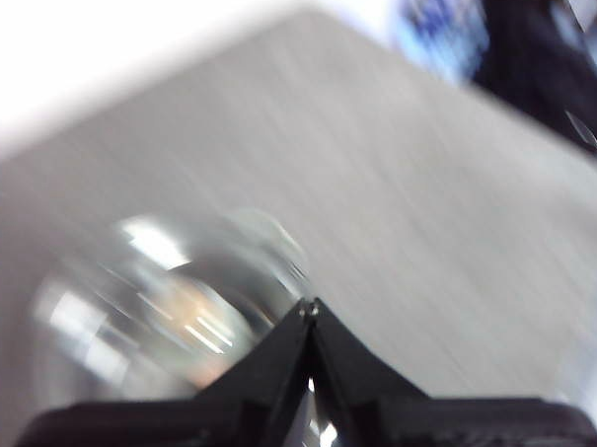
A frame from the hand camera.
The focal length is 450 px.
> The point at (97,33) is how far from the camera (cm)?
~70.2cm.
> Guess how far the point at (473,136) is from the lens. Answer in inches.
~31.0in.
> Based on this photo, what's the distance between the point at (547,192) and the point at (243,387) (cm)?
~77.4cm.
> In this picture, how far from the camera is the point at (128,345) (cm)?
~44.2cm.
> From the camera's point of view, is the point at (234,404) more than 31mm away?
Yes.
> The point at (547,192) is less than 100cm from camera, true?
Yes.
